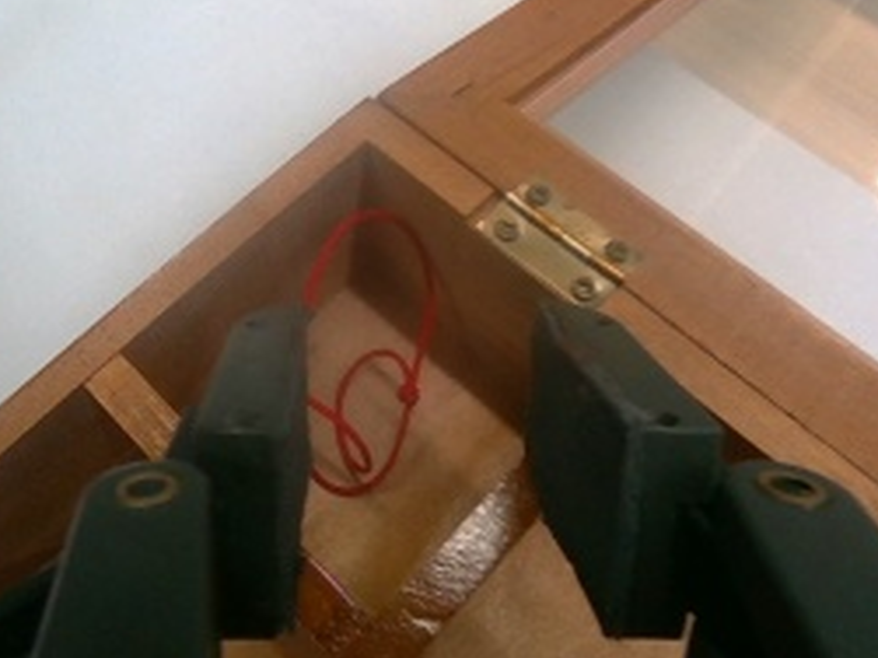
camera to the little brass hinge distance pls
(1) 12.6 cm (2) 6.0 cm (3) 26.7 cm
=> (1) 12.6 cm
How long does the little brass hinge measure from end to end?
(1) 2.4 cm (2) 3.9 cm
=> (1) 2.4 cm
